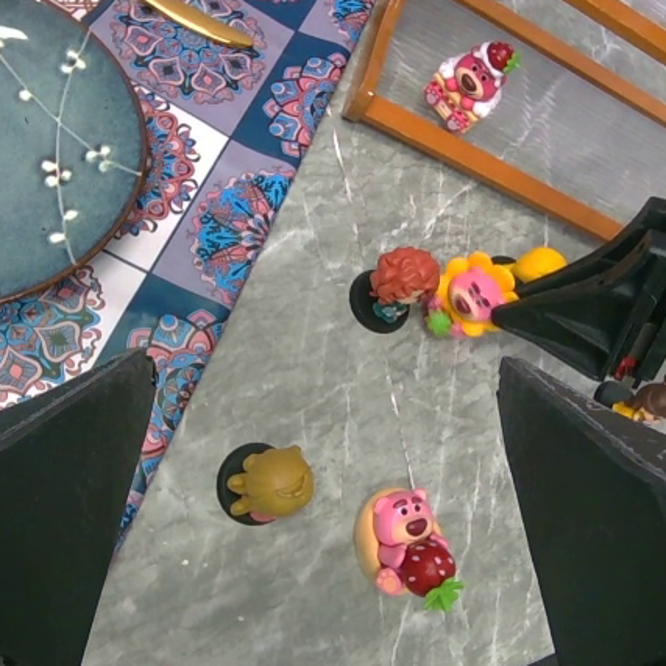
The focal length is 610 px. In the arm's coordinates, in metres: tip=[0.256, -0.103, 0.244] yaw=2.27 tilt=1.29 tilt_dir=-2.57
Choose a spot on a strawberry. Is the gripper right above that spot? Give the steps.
Strawberry: at (425, 571)
Spot straight below the gripper: (177, 463)
Gap right in the picture ≈ 0.133 m
Gap up in the picture ≈ -0.054 m
Picture right, in the arm's axes = (cos(yaw), sin(yaw)) = (cos(2.27), sin(2.27)) = (-0.644, 0.765)
Picture up, in the arm's axes = (-sin(yaw), cos(yaw)) = (-0.765, -0.644)
Move = gap right × picture right + gap up × picture up = 0.133 × (-0.644, 0.765) + (-0.054) × (-0.765, -0.644) = (-0.044, 0.137) m
Goal = tip + move = (0.256, -0.103) + (-0.044, 0.137) = (0.212, 0.034) m
Length of the move = √((-0.044)² + 0.137²) = 0.144 m
Lined up (within 0.02 m)? 0.144 ≥ 0.02, so no
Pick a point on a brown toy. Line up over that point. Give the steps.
Brown toy: at (262, 482)
Spot straight below the gripper: (177, 463)
Gap right in the picture ≈ 0.038 m
Gap up in the picture ≈ -0.012 m
Picture right, in the arm's axes = (cos(yaw), sin(yaw)) = (cos(2.27), sin(2.27)) = (-0.644, 0.765)
Picture up, in the arm's axes = (-sin(yaw), cos(yaw)) = (-0.765, -0.644)
Move = gap right × picture right + gap up × picture up = 0.038 × (-0.644, 0.765) + (-0.012) × (-0.765, -0.644) = (-0.015, 0.037) m
Goal = tip + move = (0.256, -0.103) + (-0.015, 0.037) = (0.241, -0.066) m
Length of the move = √((-0.015)² + 0.037²) = 0.040 m
Lined up already (within 0.02 m)? 0.040 ≥ 0.02, so no
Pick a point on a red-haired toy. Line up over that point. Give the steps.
Red-haired toy: at (404, 276)
Spot straight below the gripper: (177, 463)
Gap right in the picture ≈ 0.118 m
Gap up in the picture ≈ 0.116 m
Picture right, in the arm's axes = (cos(yaw), sin(yaw)) = (cos(2.27), sin(2.27)) = (-0.644, 0.765)
Picture up, in the arm's axes = (-sin(yaw), cos(yaw)) = (-0.765, -0.644)
Move = gap right × picture right + gap up × picture up = 0.118 × (-0.644, 0.765) + 0.116 × (-0.765, -0.644) = (-0.165, 0.016) m
Goal = tip + move = (0.256, -0.103) + (-0.165, 0.016) = (0.091, -0.087) m
Length of the move = √((-0.165)² + 0.016²) = 0.166 m
Lined up already (within 0.02 m)? 0.166 ≥ 0.02, so no
